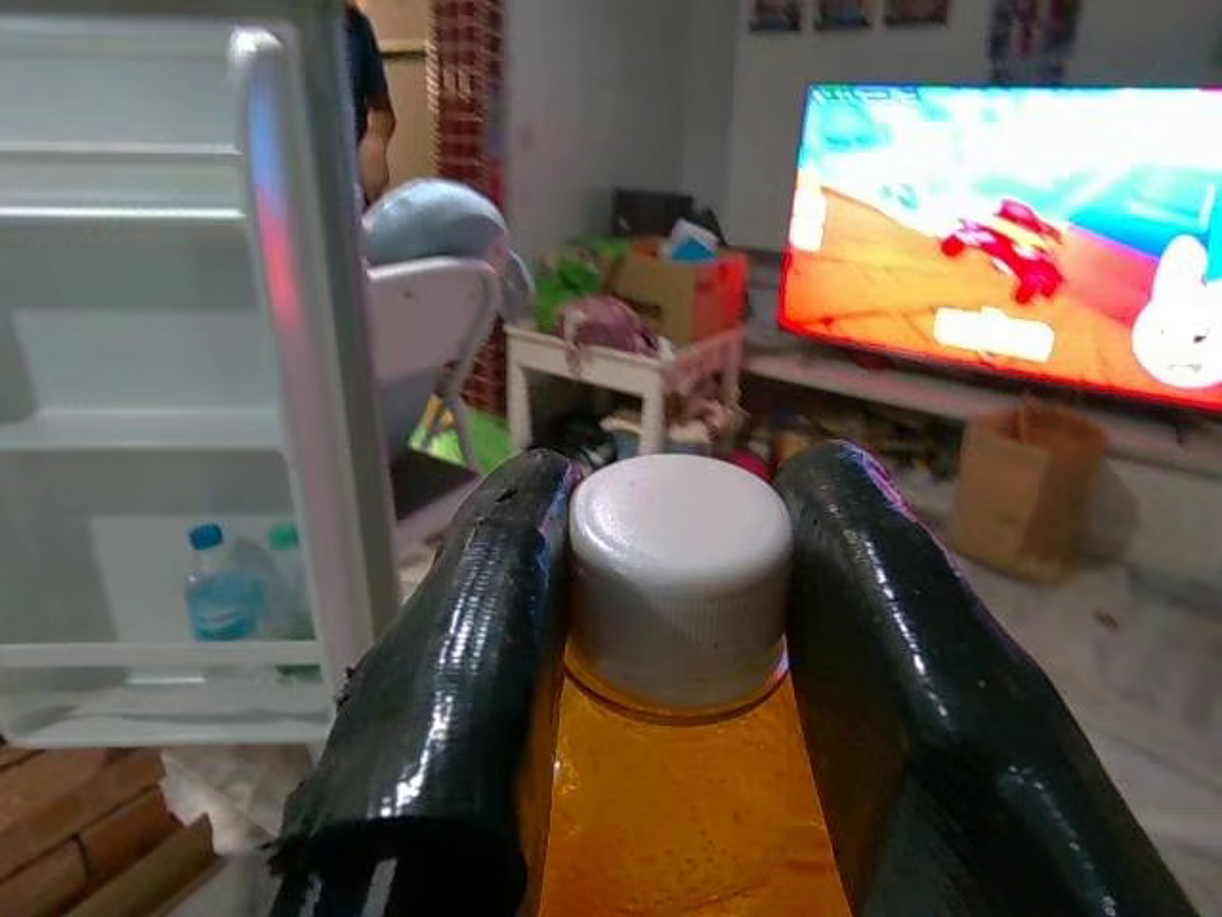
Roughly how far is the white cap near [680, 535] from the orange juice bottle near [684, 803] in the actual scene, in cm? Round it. 4 cm.
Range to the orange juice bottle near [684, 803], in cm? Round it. 9 cm.
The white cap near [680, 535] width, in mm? 23 mm.
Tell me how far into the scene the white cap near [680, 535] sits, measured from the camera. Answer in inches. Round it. 3 in.
